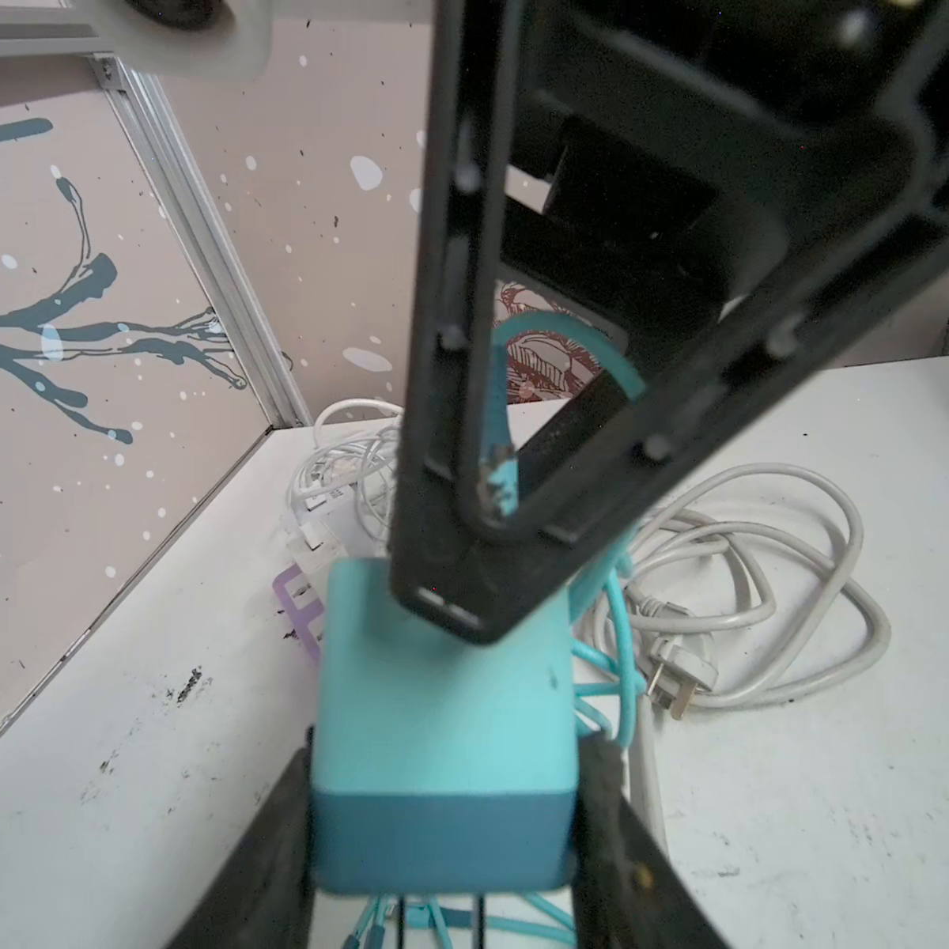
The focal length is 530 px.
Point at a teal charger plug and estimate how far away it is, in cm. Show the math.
Location: (445, 765)
Endpoints: (315, 726), (574, 726)
Size in pixels = 574 - 315 = 259 px
Real size ≈ 3.9 cm
Depth = focal length · real size / size in pixels = 530 · 3.9 / 259 = 8.0 cm
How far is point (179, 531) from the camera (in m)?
0.59
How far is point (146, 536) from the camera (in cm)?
56.1
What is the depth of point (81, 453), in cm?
50.9
